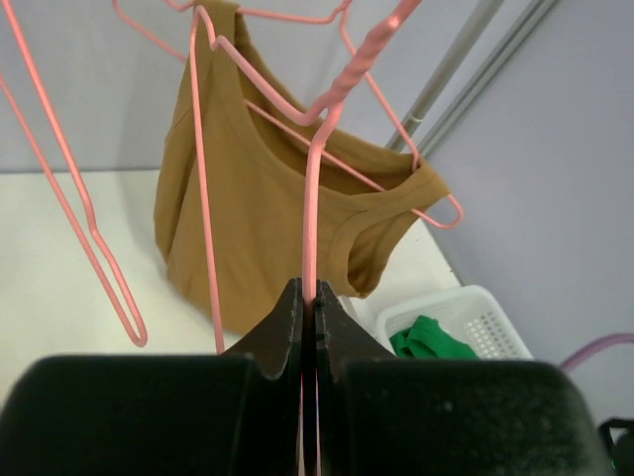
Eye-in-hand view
[request] Which is nearer in depth, the spot at <508, 312> or the spot at <74, 418>?
[reply] The spot at <74, 418>
[request] what is distance of the spot at <21, 83> to the camera
[reply] ~18.5 in
[request] What's the depth to the spot at <41, 141>?
[reply] ~21.5 in
[request] Which of the spot at <255, 170> and the spot at <335, 283> is at the greater distance from the camera?
[reply] The spot at <335, 283>
[request] Tell me the distance from the camera to the spot at <100, 126>.
[reply] ~22.1 in
[request] How far off is the spot at <255, 170> from the spot at <74, 418>?
[reply] ~15.8 in
[request] Estimate how far the spot at <508, 312> lies from the spot at <21, 83> in the physical scene.
[reply] ~36.1 in
